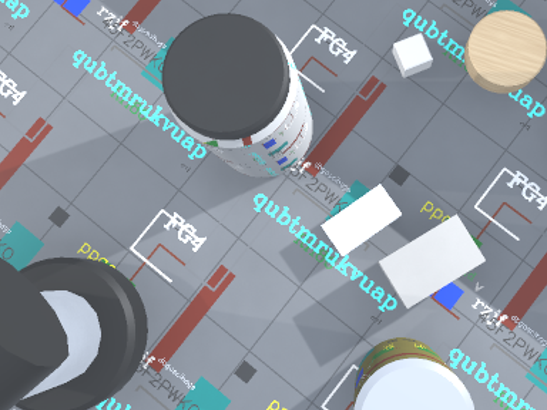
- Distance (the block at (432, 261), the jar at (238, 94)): 7.0 inches
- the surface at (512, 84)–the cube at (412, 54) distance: 2.9 inches
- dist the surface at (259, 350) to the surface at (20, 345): 8.0 inches
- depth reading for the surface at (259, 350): 19.7 inches
